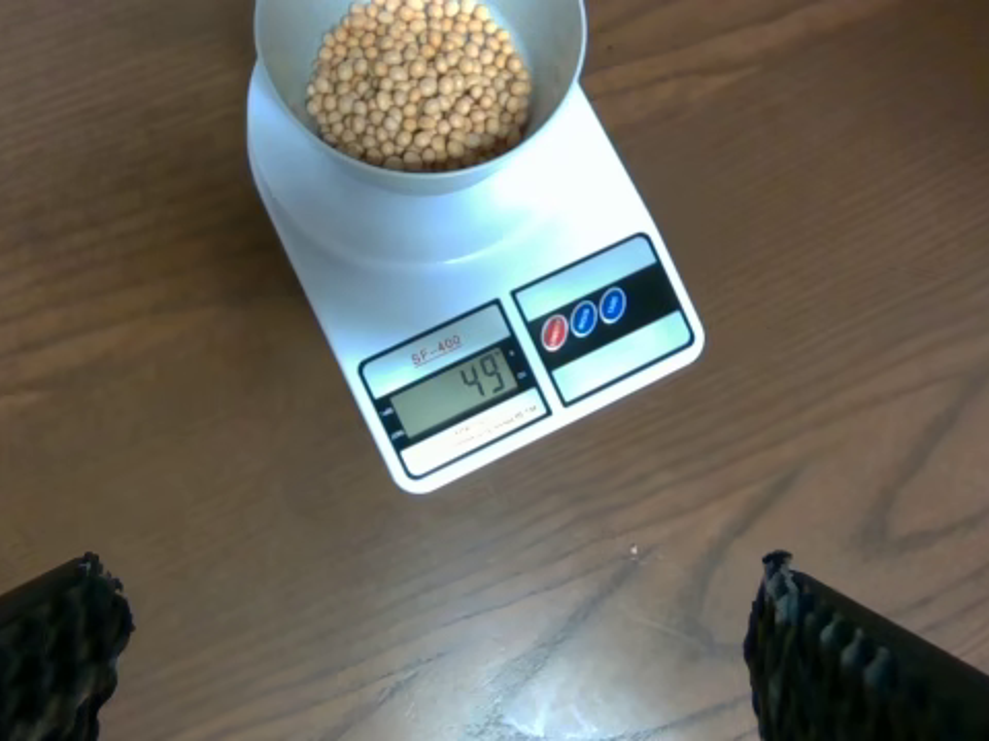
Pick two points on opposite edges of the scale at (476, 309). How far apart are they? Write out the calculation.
Real size ~ 15.1 cm
Edge pixels: (307, 296), (613, 149)
Size in the image = sqrt((613 - 307)**2 + (296 - 149)**2) = 339 px
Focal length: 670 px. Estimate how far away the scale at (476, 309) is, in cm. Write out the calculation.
Depth = focal length * real size / size in the image = 670 * 15.1 / 339 = 29.8 cm
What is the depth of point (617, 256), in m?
0.295
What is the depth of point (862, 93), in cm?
33.7
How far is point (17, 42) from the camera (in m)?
0.320
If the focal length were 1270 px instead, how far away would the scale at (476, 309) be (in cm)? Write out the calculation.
Depth = focal length * real size / size in the image = 1270 * 15.1 / 339 = 56.6 cm
